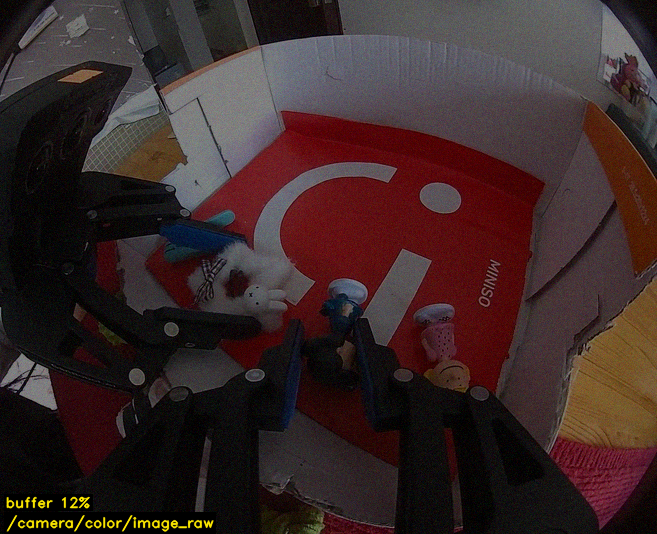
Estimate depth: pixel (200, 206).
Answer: About 208 mm from the camera.
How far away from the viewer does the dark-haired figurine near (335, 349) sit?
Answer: The dark-haired figurine near (335, 349) sits about 103 mm away.
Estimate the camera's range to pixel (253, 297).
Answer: Roughly 123 mm from the viewpoint.
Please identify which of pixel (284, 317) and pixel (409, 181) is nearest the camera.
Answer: The nearer one is pixel (284, 317).
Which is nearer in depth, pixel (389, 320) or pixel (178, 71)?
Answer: Pretty sure it's pixel (389, 320).
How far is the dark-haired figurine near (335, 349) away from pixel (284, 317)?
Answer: Just about 45 mm.
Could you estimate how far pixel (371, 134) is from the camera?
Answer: Its depth is about 199 mm.
